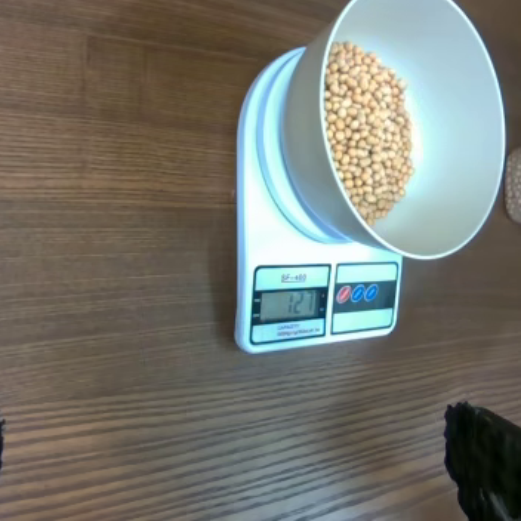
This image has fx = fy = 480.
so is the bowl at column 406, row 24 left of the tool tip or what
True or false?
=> False.
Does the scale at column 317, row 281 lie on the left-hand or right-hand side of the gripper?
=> Right, as far as I can tell.
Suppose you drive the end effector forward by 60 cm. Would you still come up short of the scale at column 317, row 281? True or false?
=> False.
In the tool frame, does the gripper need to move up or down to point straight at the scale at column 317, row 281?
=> The gripper should go down.
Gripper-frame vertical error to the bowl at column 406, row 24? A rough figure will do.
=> Shift 7 cm up.
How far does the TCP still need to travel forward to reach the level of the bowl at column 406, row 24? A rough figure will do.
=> 28 cm more.
